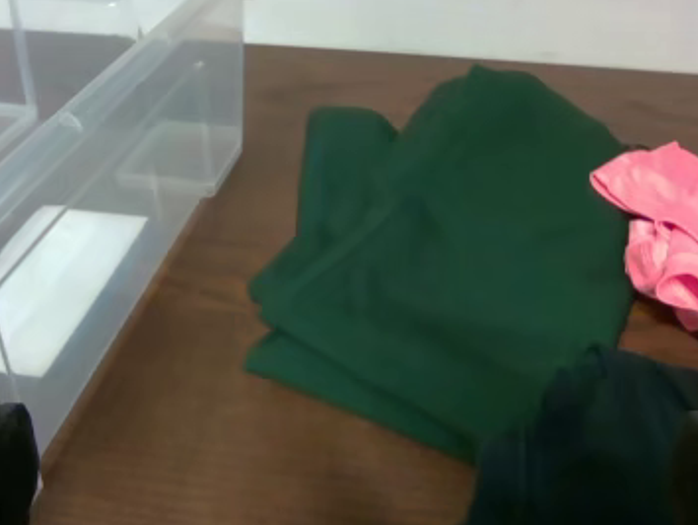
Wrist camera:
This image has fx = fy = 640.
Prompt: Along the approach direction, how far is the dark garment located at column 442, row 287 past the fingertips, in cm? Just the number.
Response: 20

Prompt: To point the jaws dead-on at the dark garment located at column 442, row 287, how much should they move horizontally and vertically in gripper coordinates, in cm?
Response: right: 4; down: 9

